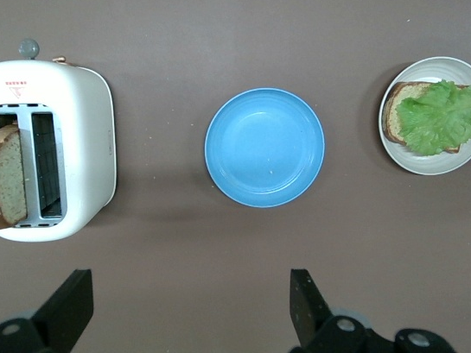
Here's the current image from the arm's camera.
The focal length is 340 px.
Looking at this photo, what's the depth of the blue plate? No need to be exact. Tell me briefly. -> 56 centimeters, roughly.
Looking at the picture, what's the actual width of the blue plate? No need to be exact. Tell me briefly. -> That'd be about 20 centimeters.
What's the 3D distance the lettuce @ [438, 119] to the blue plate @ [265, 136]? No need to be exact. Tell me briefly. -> Roughly 28 centimeters.
